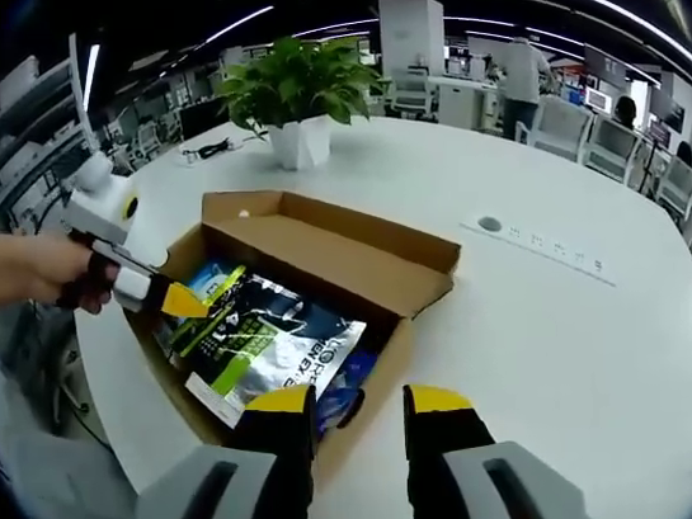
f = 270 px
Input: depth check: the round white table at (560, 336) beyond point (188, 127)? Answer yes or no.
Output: no
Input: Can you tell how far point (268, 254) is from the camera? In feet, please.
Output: Point (268, 254) lies at roughly 0.8 feet from the camera.
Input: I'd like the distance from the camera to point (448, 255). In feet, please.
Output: The distance between the camera and point (448, 255) comes out to 1.0 feet.
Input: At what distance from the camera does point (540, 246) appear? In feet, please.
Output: The distance between the lens and point (540, 246) is 1.1 feet.
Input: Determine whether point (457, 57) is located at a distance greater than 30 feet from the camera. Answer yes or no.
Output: no
